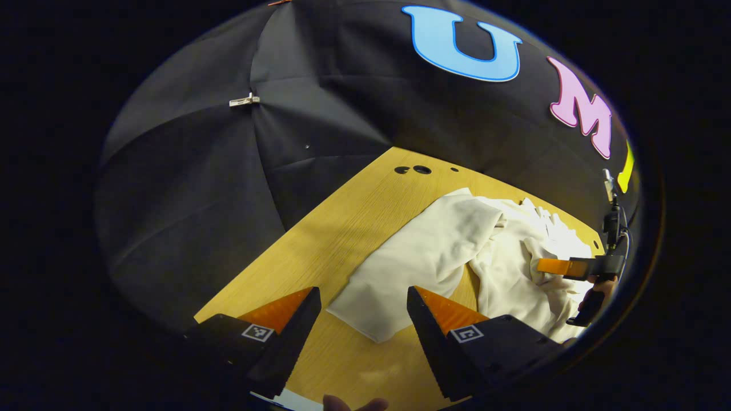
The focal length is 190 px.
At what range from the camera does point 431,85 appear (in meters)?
0.36

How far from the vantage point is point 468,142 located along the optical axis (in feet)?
1.51

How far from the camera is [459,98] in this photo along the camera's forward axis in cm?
35.4

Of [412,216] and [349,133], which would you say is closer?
[412,216]

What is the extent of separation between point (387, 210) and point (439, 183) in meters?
0.20

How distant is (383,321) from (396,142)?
1.937ft

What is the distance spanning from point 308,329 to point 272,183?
1.965 feet

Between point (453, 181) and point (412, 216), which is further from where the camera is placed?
point (453, 181)

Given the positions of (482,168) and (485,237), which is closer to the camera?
(485,237)

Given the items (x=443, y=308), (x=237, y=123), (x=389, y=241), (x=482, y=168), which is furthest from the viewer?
(x=482, y=168)

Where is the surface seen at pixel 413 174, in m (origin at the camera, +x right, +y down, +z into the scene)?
(0.134, -0.107, 0.481)

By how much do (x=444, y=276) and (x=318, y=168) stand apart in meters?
0.57

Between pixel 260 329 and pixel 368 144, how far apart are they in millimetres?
635

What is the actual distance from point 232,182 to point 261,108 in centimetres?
28.6

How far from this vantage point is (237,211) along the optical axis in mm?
509

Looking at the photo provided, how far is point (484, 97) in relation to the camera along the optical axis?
1.014ft

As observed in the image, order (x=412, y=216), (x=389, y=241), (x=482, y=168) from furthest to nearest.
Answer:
1. (x=482, y=168)
2. (x=412, y=216)
3. (x=389, y=241)

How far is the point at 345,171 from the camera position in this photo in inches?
26.46

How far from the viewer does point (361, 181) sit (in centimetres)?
43.7

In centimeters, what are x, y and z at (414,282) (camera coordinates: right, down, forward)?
(6.8, 11.3, 22.1)

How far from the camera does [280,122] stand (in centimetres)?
48.7

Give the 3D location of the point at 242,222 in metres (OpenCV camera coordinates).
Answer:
(-0.424, 0.052, 0.533)

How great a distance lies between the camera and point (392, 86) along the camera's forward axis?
40.6 centimetres
